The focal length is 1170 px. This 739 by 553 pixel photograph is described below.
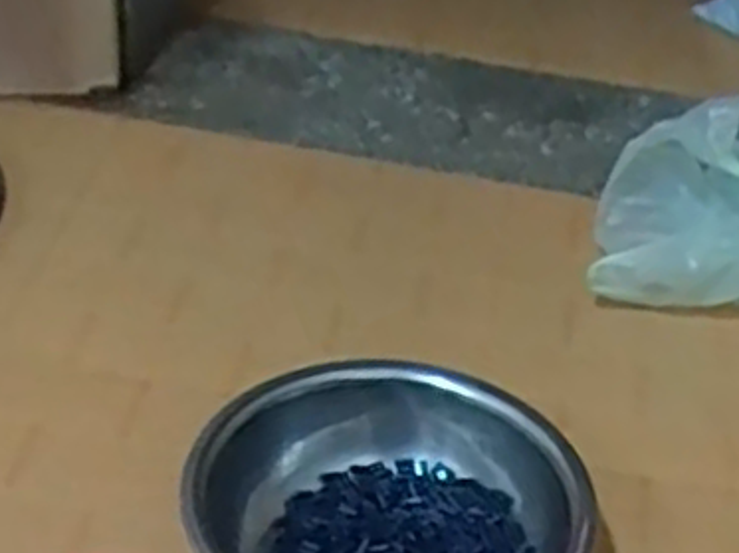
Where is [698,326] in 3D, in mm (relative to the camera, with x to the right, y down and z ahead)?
(362, 55, 1302)

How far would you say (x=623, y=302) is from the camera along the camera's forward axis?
50.64 inches

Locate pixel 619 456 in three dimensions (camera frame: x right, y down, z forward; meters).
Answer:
(0.278, 0.201, 1.307)

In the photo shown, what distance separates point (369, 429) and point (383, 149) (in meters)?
0.597

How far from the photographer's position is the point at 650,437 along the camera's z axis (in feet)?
4.292

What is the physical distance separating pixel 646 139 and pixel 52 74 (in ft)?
2.263

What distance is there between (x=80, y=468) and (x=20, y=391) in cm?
11.4

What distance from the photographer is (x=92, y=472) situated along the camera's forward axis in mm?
1042

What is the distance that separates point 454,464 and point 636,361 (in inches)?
13.83

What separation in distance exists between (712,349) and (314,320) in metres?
0.443

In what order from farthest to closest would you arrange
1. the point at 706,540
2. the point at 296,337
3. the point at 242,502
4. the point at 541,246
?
the point at 541,246, the point at 296,337, the point at 706,540, the point at 242,502

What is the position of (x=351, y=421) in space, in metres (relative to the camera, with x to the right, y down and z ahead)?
(-0.015, 0.124, 0.997)

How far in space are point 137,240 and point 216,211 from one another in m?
0.102

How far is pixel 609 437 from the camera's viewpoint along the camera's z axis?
1305 millimetres

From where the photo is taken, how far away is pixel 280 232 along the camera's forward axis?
130.0 centimetres

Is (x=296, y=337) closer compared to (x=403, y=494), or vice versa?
(x=403, y=494)

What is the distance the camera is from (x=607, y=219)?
53.88 inches

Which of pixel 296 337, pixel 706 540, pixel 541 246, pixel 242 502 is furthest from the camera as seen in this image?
pixel 541 246

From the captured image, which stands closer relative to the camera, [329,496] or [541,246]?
[329,496]

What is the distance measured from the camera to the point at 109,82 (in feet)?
4.651

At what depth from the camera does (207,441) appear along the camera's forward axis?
95.7 centimetres

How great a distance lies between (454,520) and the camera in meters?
1.027

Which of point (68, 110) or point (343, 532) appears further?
point (68, 110)
